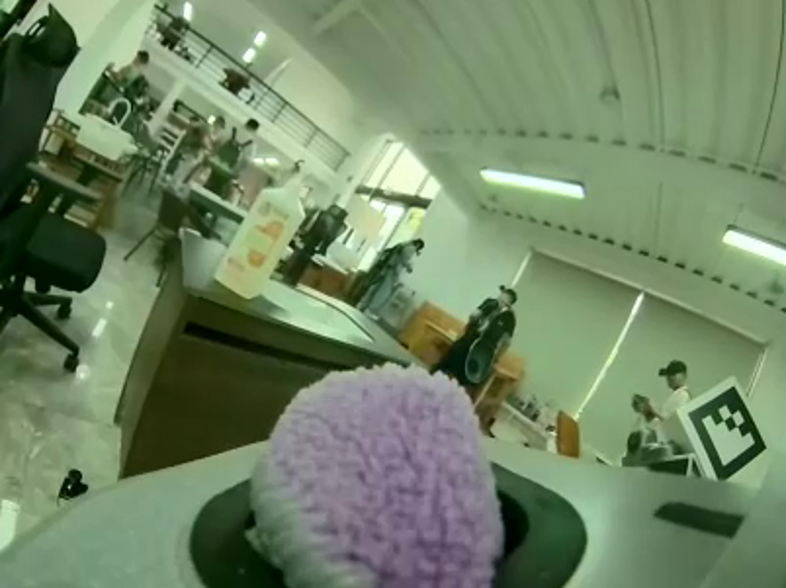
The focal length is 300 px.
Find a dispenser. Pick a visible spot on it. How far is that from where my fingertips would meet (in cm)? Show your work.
Where the fingertips would meet: at (392, 416), depth ≈ 11.0 cm
Dispenser: at (253, 243), depth ≈ 59.7 cm
Ahead = object depth − fingertip depth = 59.7 − 11.0 = 48.7 cm
Right of the fingertips ≈ -25.8 cm
Down from the fingertips ≈ -13.1 cm
Distance = √(ahead² + right² + down²) = √(48.7² + (-25.8)² + (-13.1)²) = 56.6 cm
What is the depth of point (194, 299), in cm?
50.2
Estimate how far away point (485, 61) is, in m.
2.096
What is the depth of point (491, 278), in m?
4.764
